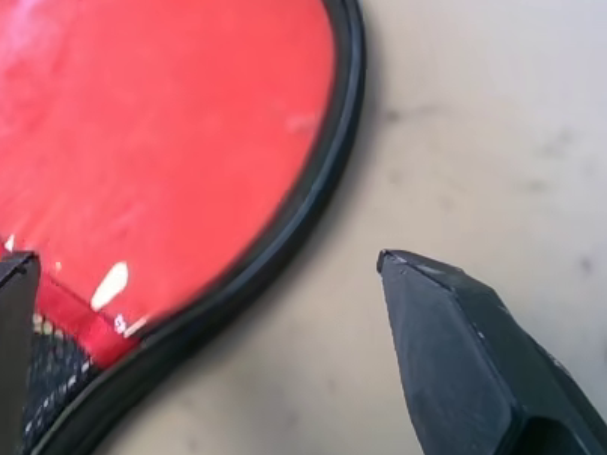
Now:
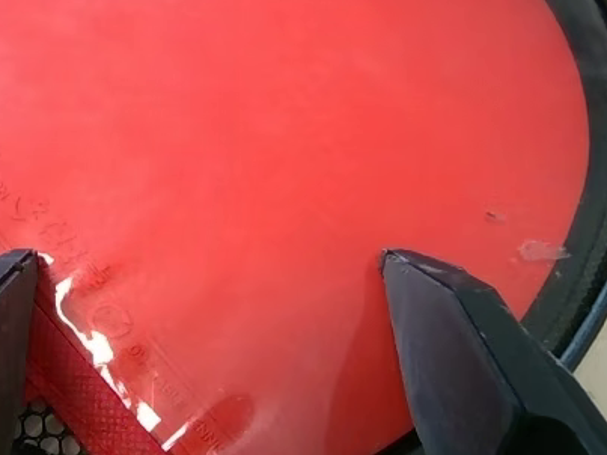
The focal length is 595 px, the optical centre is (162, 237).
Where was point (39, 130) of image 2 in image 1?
out of view
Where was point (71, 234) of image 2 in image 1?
[21, 208]
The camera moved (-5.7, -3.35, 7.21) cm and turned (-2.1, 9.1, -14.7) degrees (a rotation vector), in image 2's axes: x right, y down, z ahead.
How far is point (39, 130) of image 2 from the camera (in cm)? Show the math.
Same point in image 1: out of view, so can't triangulate
Estimated depth ≈ 13.4 cm
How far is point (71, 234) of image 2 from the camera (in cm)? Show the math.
Same point in image 1: (21, 208)
Lens distortion: small
Without the rotation = (21, 208) rotated by (2.1, -9.1, 14.7) degrees = (-67, 135)
Shift in x = -67 − 71 = -138 px
Pixels from centre = -67 − 162 = -229 px
Depth = (focal length × move right − pixels from centre × move ahead) / shift = (595 × (-5.7) − (-229) × 7.21) / (-138) = (-3391.5 − (-1651.09)) / (-138) = -1740.41 / (-138) = 12.6 cm
